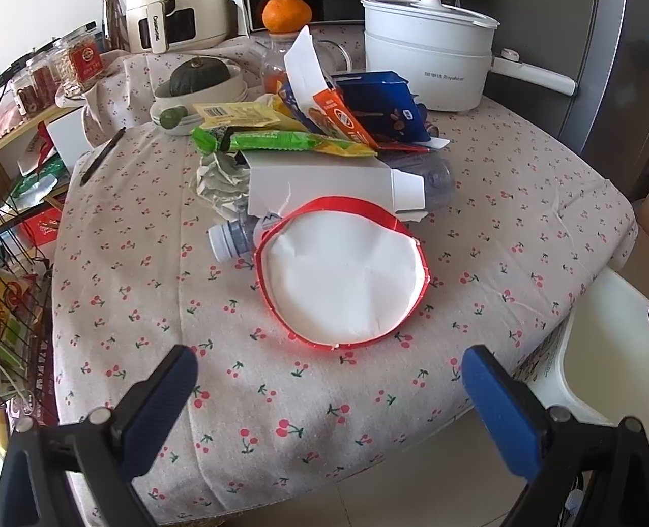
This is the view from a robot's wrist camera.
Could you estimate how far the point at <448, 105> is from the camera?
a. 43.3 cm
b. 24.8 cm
a
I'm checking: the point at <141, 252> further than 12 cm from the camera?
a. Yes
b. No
a
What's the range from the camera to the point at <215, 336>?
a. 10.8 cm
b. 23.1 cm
b
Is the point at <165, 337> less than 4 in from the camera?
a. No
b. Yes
a
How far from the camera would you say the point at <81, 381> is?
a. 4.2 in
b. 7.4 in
b
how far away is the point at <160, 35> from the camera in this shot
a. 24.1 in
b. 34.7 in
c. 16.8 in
c
